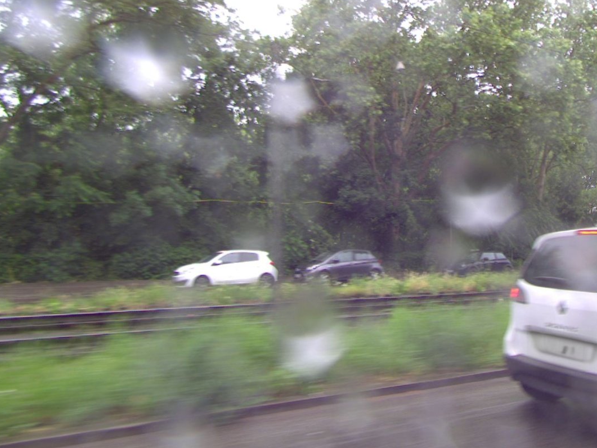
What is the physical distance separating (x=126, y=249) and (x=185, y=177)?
14.9 ft

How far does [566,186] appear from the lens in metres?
39.6

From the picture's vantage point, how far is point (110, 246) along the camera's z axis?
86.7 ft

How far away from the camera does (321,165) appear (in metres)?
28.5

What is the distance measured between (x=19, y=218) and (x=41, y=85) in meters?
5.17

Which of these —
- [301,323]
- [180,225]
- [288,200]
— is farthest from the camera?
[288,200]

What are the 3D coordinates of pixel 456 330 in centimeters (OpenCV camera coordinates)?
(178, 116, 605)

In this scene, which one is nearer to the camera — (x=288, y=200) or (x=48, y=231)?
(x=48, y=231)

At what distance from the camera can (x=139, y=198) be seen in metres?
22.8

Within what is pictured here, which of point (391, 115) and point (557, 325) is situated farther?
point (391, 115)

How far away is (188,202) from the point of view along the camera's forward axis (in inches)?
988

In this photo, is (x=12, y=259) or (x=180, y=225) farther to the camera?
(x=180, y=225)

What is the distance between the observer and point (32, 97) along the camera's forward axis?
23239mm

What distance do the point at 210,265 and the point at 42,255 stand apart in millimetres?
7368

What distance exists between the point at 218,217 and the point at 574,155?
2247 centimetres

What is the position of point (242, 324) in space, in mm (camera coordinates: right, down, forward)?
(-545, 972, 5688)

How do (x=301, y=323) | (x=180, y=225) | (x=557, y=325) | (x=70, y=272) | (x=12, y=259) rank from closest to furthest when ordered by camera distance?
1. (x=557, y=325)
2. (x=301, y=323)
3. (x=12, y=259)
4. (x=70, y=272)
5. (x=180, y=225)

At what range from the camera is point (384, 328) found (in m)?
6.71

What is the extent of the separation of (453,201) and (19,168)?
2286 centimetres

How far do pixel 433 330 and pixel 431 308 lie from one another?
26 cm

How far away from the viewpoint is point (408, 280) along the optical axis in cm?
1597

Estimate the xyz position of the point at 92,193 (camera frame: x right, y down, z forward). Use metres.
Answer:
(-7.84, -1.10, 22.91)

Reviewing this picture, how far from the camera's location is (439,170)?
33.9m
